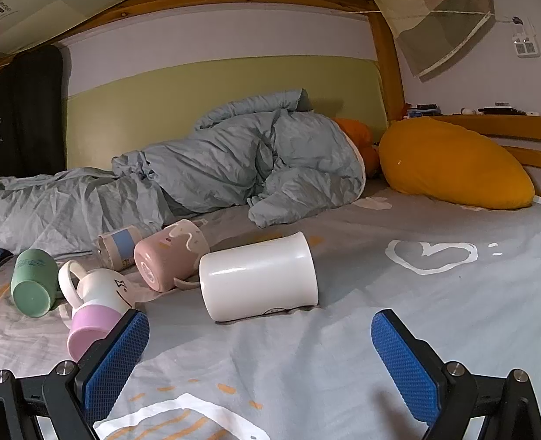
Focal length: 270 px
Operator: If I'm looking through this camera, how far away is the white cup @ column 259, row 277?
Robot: Relative to the camera, the white cup @ column 259, row 277 sits at a depth of 249 millimetres.
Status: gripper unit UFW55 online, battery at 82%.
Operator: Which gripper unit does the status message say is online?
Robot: The unit that is online is UFW55.
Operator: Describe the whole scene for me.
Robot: Several cups and rounded cylinder-shaped items lie on a bed with a grey sheet. Behind them are a bunched-up grey duvet and a plump orange cushion. The two jaws of a gripper reach in from the lower edge of the view.
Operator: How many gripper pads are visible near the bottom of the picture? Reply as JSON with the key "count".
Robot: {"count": 2}
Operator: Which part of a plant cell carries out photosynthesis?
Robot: The chloroplast
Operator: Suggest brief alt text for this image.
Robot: Cups lying on a grey bed
